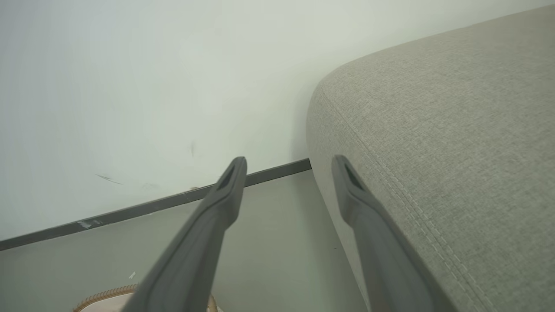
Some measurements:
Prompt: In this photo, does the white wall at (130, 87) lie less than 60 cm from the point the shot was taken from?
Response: Yes.

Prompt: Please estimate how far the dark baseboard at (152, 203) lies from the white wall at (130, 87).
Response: About 37.9 cm.

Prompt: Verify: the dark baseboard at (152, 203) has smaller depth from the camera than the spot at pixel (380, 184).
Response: No.

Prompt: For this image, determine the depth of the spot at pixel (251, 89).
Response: About 45.6 cm.

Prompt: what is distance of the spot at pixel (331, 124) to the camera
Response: About 28.8 cm.

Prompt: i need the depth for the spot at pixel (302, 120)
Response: About 52.9 cm.

